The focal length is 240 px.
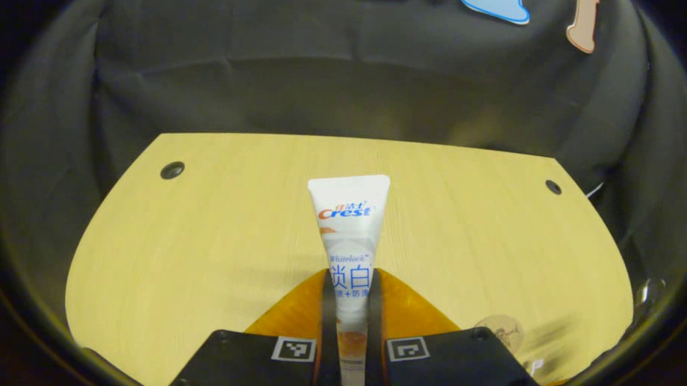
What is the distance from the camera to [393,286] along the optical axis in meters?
0.127

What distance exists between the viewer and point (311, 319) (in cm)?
9.5

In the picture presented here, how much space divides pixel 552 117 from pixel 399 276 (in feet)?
2.214

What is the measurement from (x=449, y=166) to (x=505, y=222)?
189mm

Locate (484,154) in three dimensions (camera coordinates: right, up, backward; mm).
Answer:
(367, 108, -533)

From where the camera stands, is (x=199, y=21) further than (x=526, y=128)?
No

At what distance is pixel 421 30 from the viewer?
38.0 cm

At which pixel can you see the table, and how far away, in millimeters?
(188, 252), 287 millimeters

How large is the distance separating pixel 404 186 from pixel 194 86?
2.011 feet

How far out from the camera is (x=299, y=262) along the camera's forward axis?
0.304 meters

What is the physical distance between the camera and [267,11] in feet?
1.194

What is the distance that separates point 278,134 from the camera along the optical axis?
59.4cm

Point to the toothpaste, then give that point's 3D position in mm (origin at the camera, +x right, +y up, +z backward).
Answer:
(349, 252), at (3, -36, -121)

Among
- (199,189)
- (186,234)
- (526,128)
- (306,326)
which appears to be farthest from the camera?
(526,128)

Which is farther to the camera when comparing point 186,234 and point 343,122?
point 343,122

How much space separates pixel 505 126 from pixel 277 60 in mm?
626

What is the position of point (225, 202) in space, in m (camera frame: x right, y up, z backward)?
(-0.202, -0.022, -0.369)

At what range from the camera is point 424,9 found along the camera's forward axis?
335mm

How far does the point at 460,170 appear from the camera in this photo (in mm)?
474
